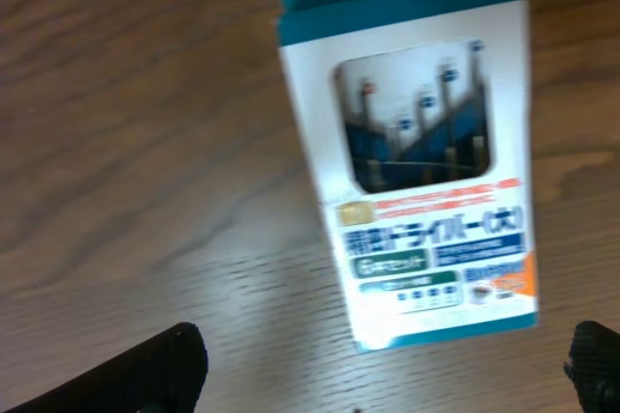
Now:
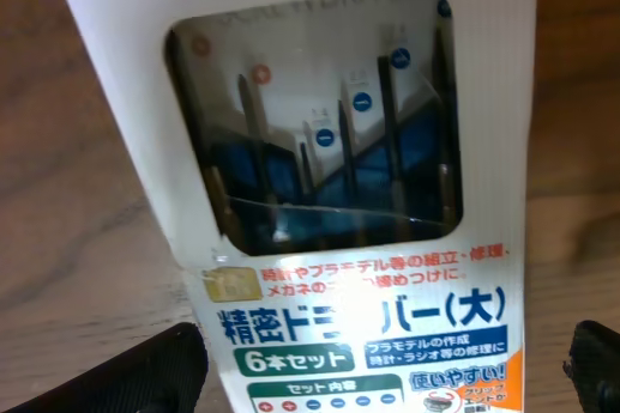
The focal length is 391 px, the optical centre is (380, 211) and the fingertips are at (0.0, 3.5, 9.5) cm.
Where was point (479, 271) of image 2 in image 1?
[505, 195]
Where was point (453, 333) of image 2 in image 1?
[491, 238]
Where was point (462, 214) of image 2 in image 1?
[492, 161]
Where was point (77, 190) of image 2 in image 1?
[243, 168]
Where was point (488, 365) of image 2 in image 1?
[513, 261]
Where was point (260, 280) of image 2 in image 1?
[373, 209]
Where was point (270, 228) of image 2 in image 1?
[377, 177]
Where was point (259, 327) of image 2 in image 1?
[371, 241]
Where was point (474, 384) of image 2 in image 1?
[504, 276]
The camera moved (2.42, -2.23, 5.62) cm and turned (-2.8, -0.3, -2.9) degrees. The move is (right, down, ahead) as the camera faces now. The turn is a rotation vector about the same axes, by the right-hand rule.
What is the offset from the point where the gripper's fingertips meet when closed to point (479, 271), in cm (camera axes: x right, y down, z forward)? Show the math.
Same point in image 1: (505, 195)
Lens distortion: small
Without the rotation = (505, 195) rotated by (2.8, 0.3, 2.9) degrees = (509, 182)
Disparity in y = 182 − 271 = -89 px
Pixels from centre = 182 − 211 = -29 px
Depth = (focal length × move down − pixels from centre × move ahead) ÷ disparity = (391 × (-2.23) − (-29) × 5.62) ÷ (-89) = (-871.93 − (-162.98)) ÷ (-89) = -708.95 ÷ (-89) = 8.0 cm
Right of the camera = (x − centre x) × depth ÷ focal length = (479 − 380) × 8.0 ÷ 391 = 2.0 cm
Down from the camera = (y − centre y) × depth ÷ focal length = (271 − 211) × 8.0 ÷ 391 = 1.2 cm
Offset = (right, down, depth) − fingertips = (2.0, 1.2, 8.0) − (0.0, 3.5, 9.5) = (2.0, -2.3, -1.5) cm
Would the fingertips close on that exact spot? no
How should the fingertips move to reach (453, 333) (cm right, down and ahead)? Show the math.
Same point in image 1: (491, 238)
Lens distortion: small
Without the rotation = (491, 238) rotated by (2.8, 0.3, 2.9) degrees = (492, 225)
Disparity in y = 225 − 333 = -108 px
Pixels from centre = 225 − 211 = 14 px
Depth = (focal length × move down − pixels from centre × move ahead) ÷ disparity = (391 × (-2.23) − 14 × 5.62) ÷ (-108) = (-871.93 − 78.68) ÷ (-108) = -950.61 ÷ (-108) = 8.8 cm
Right of the camera = (x − centre x) × depth ÷ focal length = (453 − 380) × 8.8 ÷ 391 = 1.6 cm
Down from the camera = (y − centre y) × depth ÷ focal length = (333 − 211) × 8.8 ÷ 391 = 2.7 cm
Offset = (right, down, depth) − fingertips = (1.6, 2.7, 8.8) − (0.0, 3.5, 9.5) = (1.6, -0.8, -0.7) cm
Would the fingertips close on that exact spot? yes
